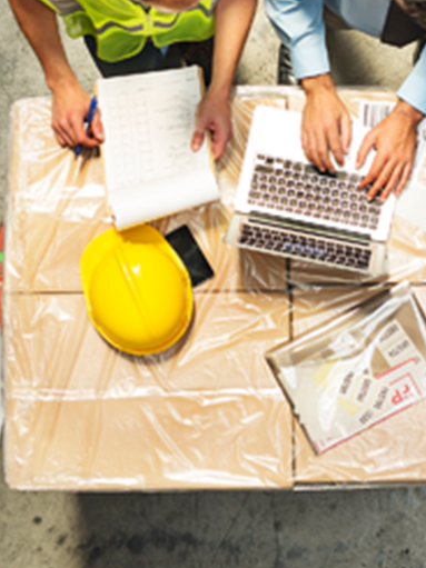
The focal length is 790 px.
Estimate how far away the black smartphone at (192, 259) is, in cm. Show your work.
Opposite edges: (175, 229), (204, 281)
True size across the view ≈ 17.1 cm
Size in the image = sqrt((204 - 175)^2 + (281 - 229)^2) = 60 px
Depth = focal length * true size / size in the image = 790 * 17.1 / 60 = 225.2 cm
